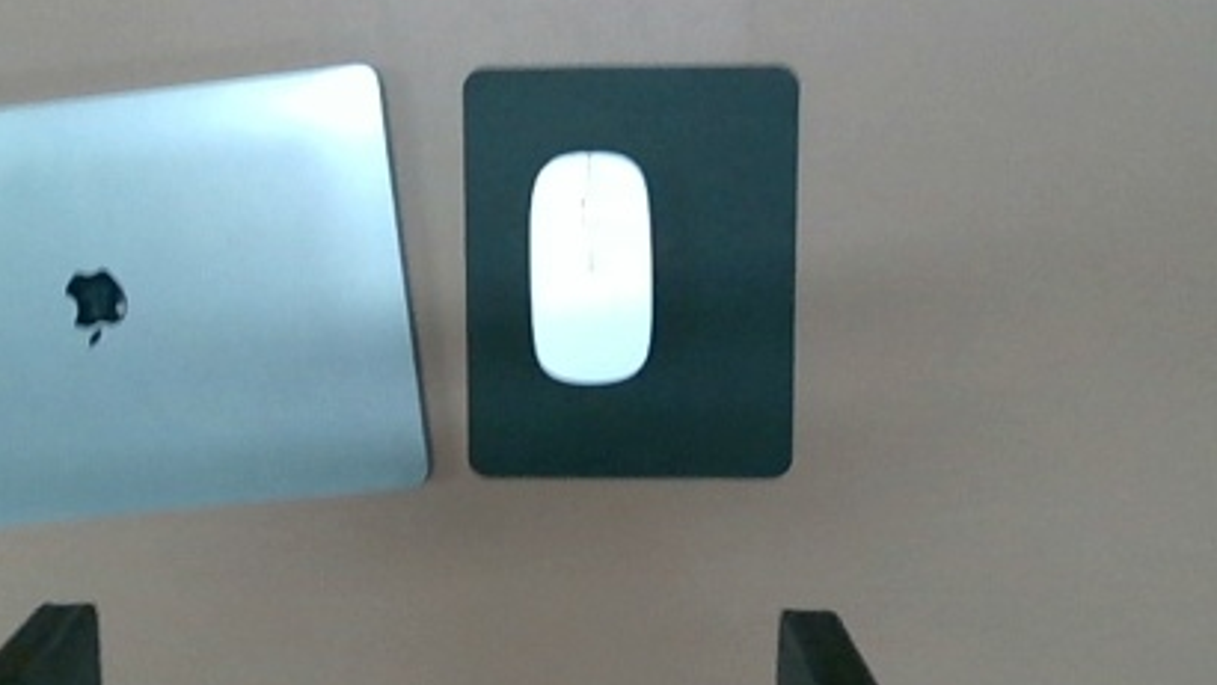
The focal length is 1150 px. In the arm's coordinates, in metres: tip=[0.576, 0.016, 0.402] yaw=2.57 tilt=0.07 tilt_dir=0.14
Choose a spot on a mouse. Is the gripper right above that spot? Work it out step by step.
Mouse: pixel (595, 277)
Where the gripper would land: (536, 218)
Error right in the image ≈ 0.029 m
Error up in the image ≈ -0.028 m
Image right, in the arm's axes = (cos(yaw), sin(yaw)) = (cos(2.57), sin(2.57)) = (-0.841, 0.541)
Image up, in the arm's axes = (-sin(yaw), cos(yaw)) = (-0.541, -0.841)
Move = error right × image right + error up × image up = 0.029 × (-0.841, 0.541) + (-0.028) × (-0.541, -0.841) = (-0.009, 0.039) m
Target = tip + move = (0.576, 0.016) + (-0.009, 0.039) = (0.567, 0.055) m
Distance to move = √((-0.009)² + 0.039²) = 0.040 m
Lined up (within 0.02 m)? 0.040 ≥ 0.02, so no
